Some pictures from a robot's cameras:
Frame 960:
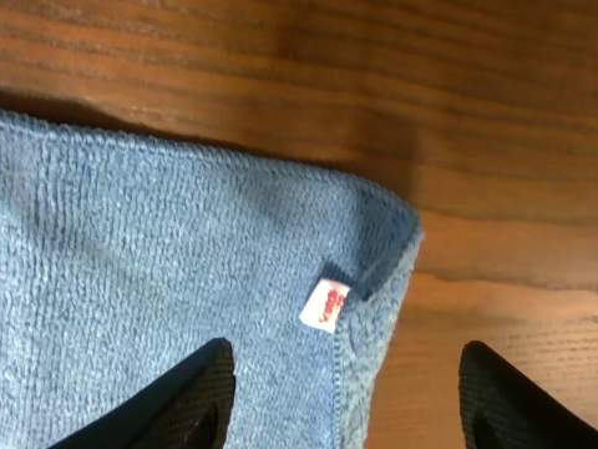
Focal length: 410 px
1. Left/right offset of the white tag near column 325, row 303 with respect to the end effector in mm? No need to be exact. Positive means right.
-7
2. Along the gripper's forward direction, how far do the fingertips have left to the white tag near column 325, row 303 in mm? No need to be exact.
48
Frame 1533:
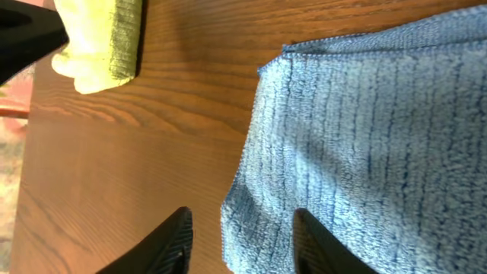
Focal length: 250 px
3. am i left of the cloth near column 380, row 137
yes
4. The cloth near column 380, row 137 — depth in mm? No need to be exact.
126
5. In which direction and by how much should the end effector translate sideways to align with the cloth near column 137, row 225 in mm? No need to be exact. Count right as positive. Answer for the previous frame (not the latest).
-63
